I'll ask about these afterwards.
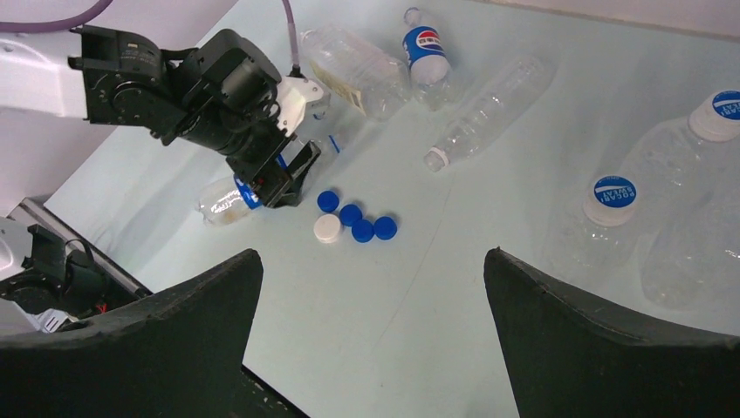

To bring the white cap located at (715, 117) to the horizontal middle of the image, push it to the left.
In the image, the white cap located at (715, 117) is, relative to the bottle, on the right.
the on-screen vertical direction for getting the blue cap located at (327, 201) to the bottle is up
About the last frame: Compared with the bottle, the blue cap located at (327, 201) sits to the left in the photo.
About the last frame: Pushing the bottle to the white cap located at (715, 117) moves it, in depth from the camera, closer
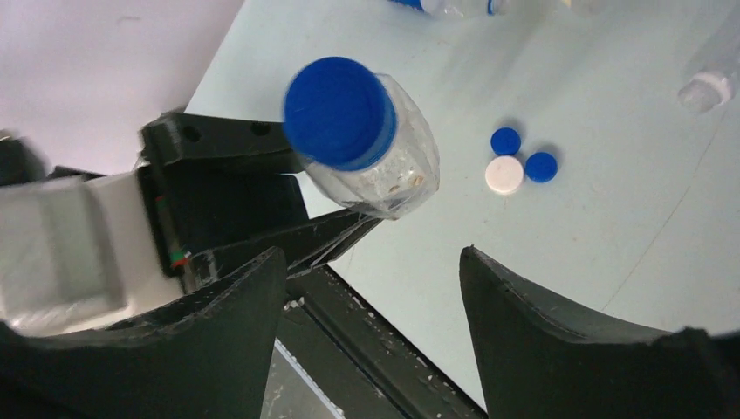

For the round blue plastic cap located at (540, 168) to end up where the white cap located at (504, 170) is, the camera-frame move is 1.2 inches left, 0.0 inches down and 0.6 inches forward.
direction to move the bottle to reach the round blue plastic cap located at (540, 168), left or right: right
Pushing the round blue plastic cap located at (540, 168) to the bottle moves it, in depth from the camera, closer
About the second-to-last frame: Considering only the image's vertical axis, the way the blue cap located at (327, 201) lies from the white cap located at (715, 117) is down.
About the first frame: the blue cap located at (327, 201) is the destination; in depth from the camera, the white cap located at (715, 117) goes farther
